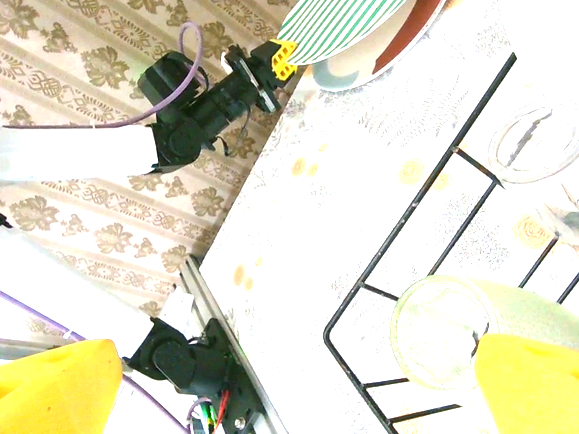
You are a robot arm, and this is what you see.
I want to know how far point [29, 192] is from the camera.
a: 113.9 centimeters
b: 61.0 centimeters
b: 61.0 centimeters

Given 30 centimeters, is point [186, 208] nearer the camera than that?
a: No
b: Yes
a: No

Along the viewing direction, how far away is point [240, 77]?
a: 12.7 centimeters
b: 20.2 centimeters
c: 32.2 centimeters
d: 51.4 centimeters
d: 51.4 centimeters

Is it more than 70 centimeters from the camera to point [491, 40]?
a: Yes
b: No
b: No

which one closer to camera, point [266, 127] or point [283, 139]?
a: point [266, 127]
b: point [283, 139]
b: point [283, 139]

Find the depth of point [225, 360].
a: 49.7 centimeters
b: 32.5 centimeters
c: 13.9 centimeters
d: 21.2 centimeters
a: 49.7 centimeters

